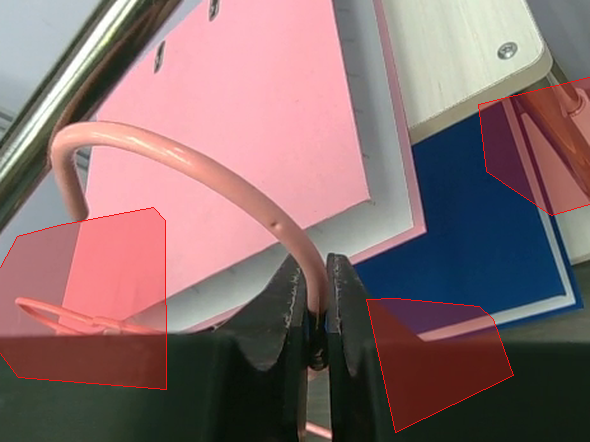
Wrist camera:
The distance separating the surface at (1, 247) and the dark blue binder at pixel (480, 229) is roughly 29.2 inches.
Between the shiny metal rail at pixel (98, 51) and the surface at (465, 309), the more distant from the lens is the surface at (465, 309).
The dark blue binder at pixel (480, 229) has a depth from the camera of 19.8 inches.
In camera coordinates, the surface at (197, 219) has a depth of 13.1 inches.
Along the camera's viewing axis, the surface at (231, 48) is 14.9 inches out.
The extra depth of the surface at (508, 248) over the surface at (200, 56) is 2.5 inches.
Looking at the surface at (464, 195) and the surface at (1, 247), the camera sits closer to the surface at (464, 195).
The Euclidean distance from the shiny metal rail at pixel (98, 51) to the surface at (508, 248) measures 18.3 inches.
